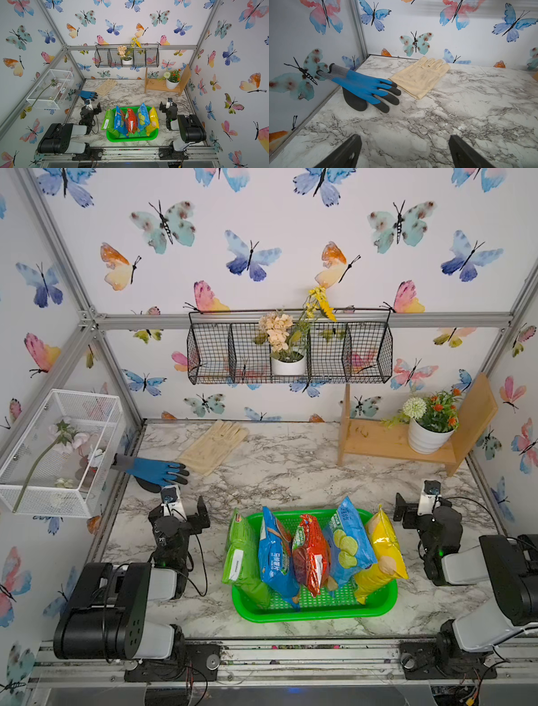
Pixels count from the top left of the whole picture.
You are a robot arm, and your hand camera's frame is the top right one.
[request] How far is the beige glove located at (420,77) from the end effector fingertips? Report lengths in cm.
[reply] 25.0 cm
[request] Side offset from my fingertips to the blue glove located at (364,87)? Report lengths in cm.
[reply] Left 11.1 cm
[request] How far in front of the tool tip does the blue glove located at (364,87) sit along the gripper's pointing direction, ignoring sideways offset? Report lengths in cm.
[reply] 16.5 cm
